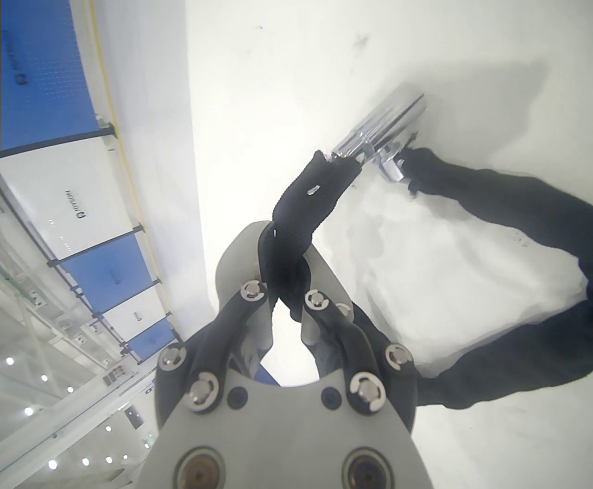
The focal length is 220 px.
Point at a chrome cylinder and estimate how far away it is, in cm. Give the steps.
Pixel: (385, 131)
Edge pixels: (368, 162), (403, 85)
Span in the image = sqrt((403 - 368)^2 + (162 - 85)^2) = 85 px
Physical span: about 4.6 cm
Distance from the camera = focal length * physical span / span in the image = 220 * 4.6 / 85 = 11.9 cm
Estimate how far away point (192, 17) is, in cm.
18.8
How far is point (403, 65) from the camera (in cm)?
11.3
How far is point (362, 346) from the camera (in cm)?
7.5
